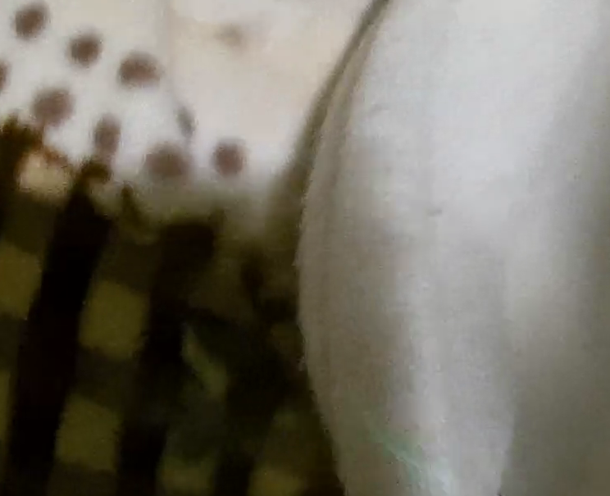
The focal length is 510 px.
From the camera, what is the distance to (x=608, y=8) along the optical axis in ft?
0.774

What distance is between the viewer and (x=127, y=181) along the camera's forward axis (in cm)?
12.2

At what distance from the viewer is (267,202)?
14.2cm

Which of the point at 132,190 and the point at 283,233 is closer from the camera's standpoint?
the point at 132,190

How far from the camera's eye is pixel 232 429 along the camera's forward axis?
14.0 cm

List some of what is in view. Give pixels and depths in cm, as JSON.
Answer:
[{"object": "white cloth", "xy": [501, 207], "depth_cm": 17.5}, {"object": "checked garment", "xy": [25, 388], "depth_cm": 11.0}]

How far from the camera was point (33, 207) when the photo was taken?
111 mm

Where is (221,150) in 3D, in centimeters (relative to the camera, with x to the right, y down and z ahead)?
(-2.3, -2.7, 13.4)

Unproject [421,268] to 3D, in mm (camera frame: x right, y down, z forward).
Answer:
(30, 5, 128)

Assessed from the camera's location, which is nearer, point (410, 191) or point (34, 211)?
point (34, 211)

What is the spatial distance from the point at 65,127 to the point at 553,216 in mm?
182

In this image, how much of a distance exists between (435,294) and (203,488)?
0.287 feet

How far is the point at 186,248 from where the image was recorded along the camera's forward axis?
133mm

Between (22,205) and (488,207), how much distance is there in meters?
0.146

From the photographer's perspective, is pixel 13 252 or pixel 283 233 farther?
pixel 283 233

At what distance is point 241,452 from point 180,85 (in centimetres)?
10.6

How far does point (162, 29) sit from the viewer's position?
0.417ft

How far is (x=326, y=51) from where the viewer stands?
153 millimetres
